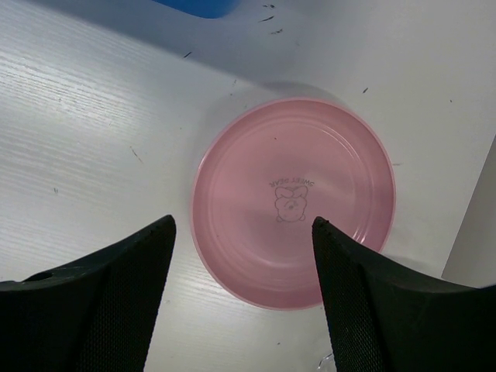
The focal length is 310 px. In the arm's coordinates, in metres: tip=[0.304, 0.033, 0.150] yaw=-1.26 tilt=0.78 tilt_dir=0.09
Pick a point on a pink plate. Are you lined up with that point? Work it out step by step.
Pink plate: pixel (297, 160)
Where the gripper would land if it went straight down: (217, 188)
Offset right in the picture ~ 0.077 m
Offset up in the picture ~ 0.025 m
Picture right, in the arm's axes = (cos(yaw), sin(yaw)) = (cos(-1.26), sin(-1.26)) = (0.306, -0.952)
Picture up, in the arm's axes = (-sin(yaw), cos(yaw)) = (0.952, 0.306)
Move = offset right * picture right + offset up * picture up = 0.077 * (0.306, -0.952) + 0.025 * (0.952, 0.306) = (0.047, -0.066) m
Goal = tip + move = (0.304, 0.033) + (0.047, -0.066) = (0.351, -0.033) m
Length of the move = sqrt(0.047**2 + (-0.066)**2) = 0.081 m
Lined up (within 0.02 m)? 0.081 >= 0.02, so no
